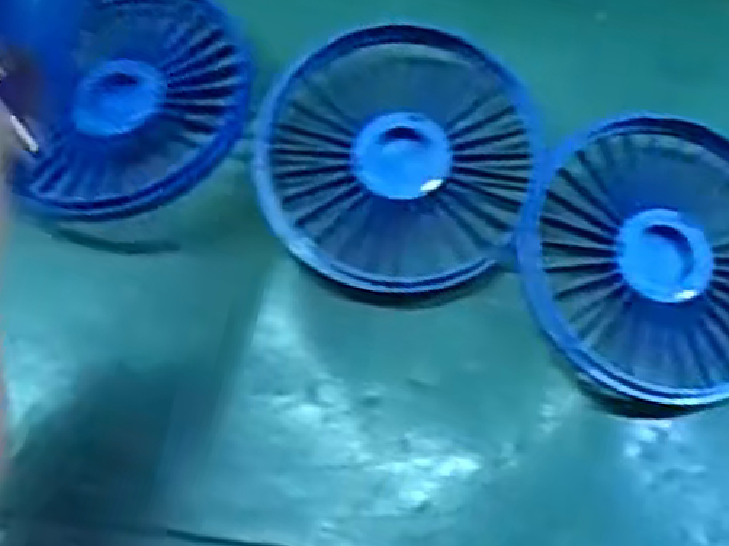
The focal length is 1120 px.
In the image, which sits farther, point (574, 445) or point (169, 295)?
point (169, 295)

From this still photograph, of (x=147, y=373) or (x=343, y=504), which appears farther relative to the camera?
(x=147, y=373)

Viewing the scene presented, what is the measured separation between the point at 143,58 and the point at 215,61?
2.4 cm

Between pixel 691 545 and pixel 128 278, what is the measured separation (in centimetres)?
18.5

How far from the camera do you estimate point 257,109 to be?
1.150 feet

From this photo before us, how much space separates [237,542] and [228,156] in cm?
11.7

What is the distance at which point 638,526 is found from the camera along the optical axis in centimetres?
31.2

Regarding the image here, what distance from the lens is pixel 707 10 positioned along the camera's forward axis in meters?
0.372

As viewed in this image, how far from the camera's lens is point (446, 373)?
0.334 m

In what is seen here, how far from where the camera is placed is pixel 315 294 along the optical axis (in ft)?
1.147

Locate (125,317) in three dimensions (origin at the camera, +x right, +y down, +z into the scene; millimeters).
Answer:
(-73, 13, 353)

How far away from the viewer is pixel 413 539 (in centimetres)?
31.6

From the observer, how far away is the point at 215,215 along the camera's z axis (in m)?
0.354

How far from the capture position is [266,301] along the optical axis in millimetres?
354

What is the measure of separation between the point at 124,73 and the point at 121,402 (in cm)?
10.5

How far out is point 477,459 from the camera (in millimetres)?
324

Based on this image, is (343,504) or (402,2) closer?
(343,504)

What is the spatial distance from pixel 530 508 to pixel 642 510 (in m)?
0.032

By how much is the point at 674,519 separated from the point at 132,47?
0.225 m

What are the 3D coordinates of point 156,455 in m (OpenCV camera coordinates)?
(-0.063, 0.055, 0.348)

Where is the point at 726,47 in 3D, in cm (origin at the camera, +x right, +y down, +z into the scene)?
(12.3, -7.7, 36.8)
